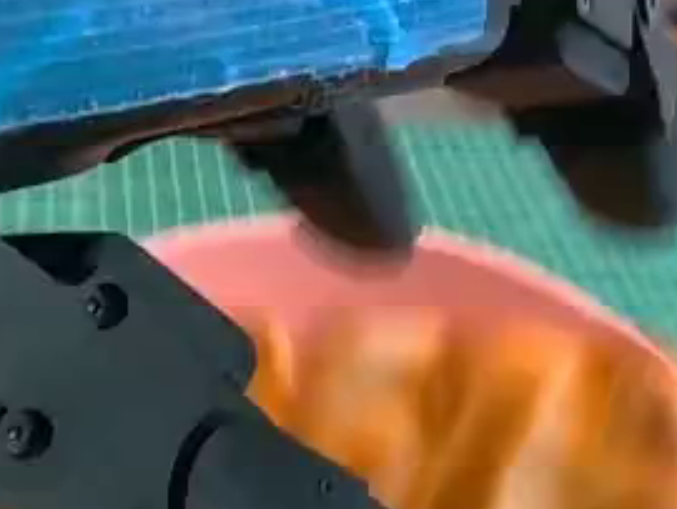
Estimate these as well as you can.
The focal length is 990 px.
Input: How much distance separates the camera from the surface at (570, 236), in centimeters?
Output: About 43.6cm
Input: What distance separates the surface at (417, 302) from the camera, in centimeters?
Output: About 28.7cm
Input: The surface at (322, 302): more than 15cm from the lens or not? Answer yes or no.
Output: Yes
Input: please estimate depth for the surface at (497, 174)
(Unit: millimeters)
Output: About 460mm
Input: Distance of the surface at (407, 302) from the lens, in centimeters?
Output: About 28.7cm
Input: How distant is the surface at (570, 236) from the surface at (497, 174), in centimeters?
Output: About 4.8cm
